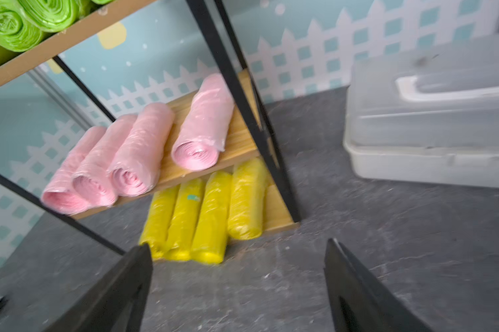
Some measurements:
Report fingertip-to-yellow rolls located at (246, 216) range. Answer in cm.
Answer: 26.1
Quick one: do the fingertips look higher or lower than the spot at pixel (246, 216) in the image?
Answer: lower
